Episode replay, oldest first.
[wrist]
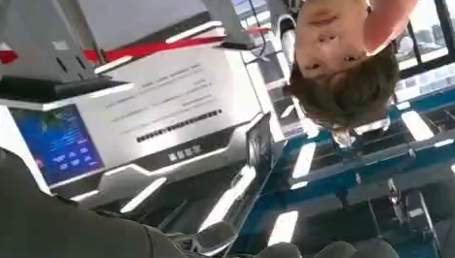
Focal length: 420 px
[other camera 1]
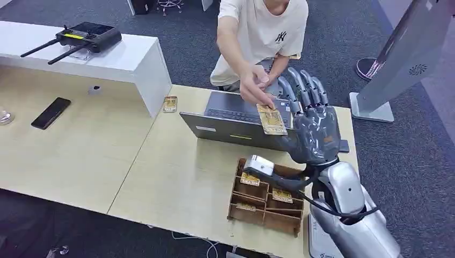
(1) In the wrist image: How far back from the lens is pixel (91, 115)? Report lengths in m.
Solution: 7.28 m
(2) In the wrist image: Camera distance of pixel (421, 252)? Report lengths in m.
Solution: 1.96 m
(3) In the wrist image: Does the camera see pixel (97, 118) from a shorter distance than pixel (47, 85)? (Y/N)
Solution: N
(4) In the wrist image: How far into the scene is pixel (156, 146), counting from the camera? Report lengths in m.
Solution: 7.12 m
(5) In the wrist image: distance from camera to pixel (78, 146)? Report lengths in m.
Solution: 7.06 m
